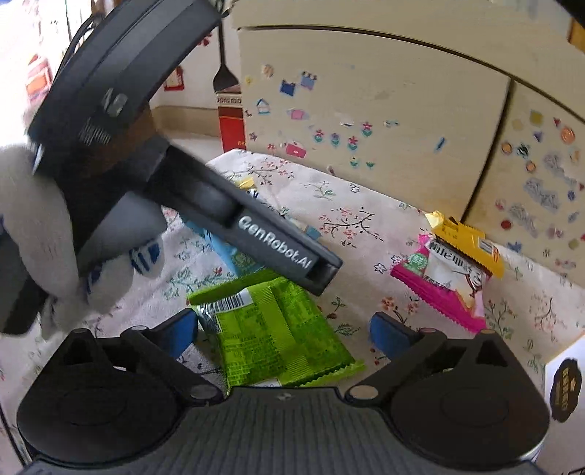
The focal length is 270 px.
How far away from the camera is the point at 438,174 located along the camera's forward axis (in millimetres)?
208

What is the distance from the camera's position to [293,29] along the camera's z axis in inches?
7.45

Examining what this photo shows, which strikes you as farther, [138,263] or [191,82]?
[191,82]

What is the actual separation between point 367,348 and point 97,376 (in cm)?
13.0

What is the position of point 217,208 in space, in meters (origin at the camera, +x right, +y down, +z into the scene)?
(-0.024, -0.015, 0.095)

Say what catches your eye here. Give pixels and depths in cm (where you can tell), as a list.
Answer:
- green packet [274, 329]: 13.3 cm
- blue packet [227, 252]
- white box [563, 387]

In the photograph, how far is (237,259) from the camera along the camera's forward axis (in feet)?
0.547

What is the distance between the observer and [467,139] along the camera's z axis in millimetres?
171

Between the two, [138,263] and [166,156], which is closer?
[166,156]

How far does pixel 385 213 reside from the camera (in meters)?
0.231

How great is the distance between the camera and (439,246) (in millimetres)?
157

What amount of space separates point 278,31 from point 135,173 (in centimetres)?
22.0

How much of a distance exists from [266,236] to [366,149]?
7.26 inches

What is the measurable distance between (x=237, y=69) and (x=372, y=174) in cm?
78.5

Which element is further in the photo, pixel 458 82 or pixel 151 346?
pixel 458 82

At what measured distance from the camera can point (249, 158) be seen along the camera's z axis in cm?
29.8

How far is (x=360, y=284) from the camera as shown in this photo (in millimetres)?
173

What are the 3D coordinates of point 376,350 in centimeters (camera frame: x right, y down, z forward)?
(5.1, 5.6, 13.8)
